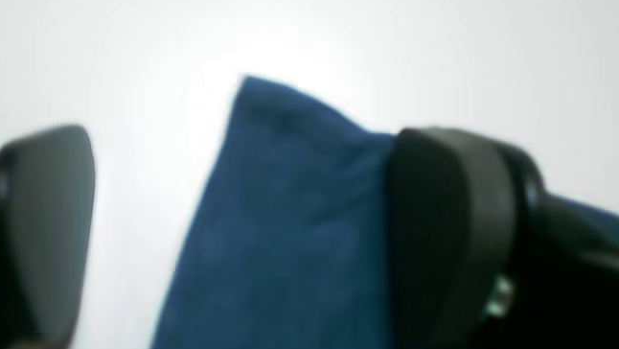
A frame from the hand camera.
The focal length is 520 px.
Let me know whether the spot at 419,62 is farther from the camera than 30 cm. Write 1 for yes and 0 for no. 0
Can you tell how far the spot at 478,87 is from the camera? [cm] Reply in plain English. The spot at 478,87 sits about 14.4 cm away.
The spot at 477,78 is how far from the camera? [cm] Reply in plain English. Approximately 14.5 cm.
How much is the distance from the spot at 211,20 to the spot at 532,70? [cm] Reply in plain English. It's about 8.7 cm.
